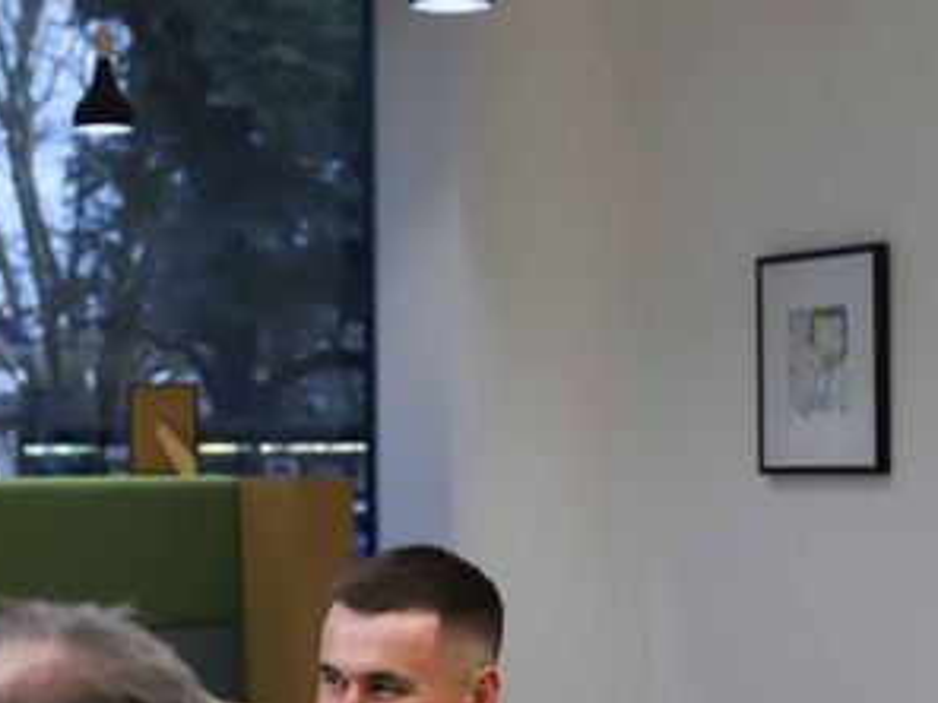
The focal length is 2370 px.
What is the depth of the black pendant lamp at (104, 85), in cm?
731.2
